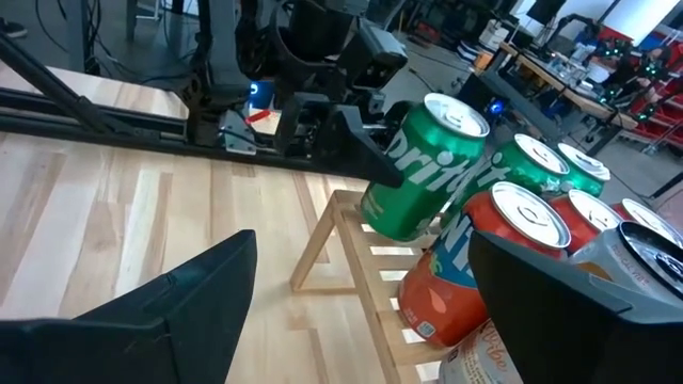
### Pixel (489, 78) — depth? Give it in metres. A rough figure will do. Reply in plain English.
From the lens, pixel (489, 78) is about 3.4 m away.

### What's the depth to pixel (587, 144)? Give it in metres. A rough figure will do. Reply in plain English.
Seen from the camera, pixel (587, 144) lies at a depth of 3.4 m.

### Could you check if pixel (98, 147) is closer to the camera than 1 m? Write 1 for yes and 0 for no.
1

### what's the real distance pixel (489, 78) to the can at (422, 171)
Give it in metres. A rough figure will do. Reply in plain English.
The estimated distance from the can at (422, 171) to pixel (489, 78) is 3.6 m.

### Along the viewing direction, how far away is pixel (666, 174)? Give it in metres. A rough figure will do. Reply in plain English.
The picture puts pixel (666, 174) at a depth of 4.9 m.

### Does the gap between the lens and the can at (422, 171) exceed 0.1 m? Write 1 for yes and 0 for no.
1

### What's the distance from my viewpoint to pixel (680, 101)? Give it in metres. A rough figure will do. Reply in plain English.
Along the camera's viewing axis, pixel (680, 101) is 4.9 m out.

